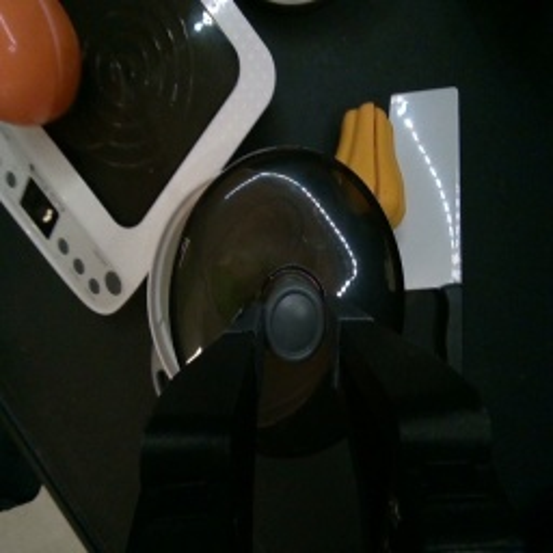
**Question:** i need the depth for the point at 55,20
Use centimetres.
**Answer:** The camera is 18.2 cm from the point at 55,20.

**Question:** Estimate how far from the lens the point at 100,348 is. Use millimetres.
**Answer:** 258 mm.

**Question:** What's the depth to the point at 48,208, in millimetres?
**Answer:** Approximately 224 mm.

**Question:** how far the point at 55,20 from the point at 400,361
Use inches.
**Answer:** ~8.5 in

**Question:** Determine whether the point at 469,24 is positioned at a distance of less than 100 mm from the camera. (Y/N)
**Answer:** N

